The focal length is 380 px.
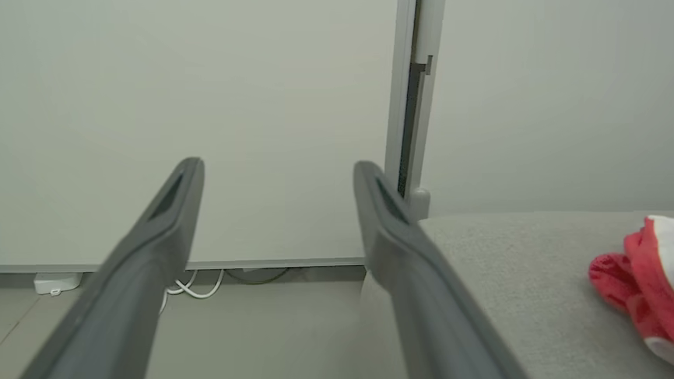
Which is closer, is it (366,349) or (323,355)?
(366,349)

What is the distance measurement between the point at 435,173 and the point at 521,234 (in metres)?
0.346

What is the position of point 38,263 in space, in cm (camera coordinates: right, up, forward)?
(-64.5, -16.6, 75.7)

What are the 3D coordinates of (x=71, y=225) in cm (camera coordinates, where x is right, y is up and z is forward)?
(-54.6, -7.8, 72.6)

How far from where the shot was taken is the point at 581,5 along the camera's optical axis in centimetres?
65.9

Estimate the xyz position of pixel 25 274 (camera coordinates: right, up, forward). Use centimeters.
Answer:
(-74.8, -21.1, 83.6)

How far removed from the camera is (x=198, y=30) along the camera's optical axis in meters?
0.592

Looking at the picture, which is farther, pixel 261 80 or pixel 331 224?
pixel 331 224

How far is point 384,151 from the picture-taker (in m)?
0.746

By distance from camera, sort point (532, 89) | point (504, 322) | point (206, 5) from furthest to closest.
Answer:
point (532, 89) > point (206, 5) > point (504, 322)

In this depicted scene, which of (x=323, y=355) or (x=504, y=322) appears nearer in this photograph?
(x=504, y=322)

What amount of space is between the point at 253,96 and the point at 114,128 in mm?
266

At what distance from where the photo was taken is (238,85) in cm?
64.5

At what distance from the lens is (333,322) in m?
0.800

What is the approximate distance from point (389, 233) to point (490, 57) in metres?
0.698

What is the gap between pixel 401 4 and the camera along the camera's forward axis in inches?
24.56

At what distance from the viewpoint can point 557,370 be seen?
0.975 feet

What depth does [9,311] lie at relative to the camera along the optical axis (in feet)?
2.436

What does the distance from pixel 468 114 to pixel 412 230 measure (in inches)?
27.67

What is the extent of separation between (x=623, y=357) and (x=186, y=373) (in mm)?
631

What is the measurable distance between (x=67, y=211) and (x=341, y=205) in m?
0.558

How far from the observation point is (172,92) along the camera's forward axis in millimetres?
632

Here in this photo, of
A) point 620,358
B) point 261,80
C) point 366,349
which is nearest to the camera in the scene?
point 620,358
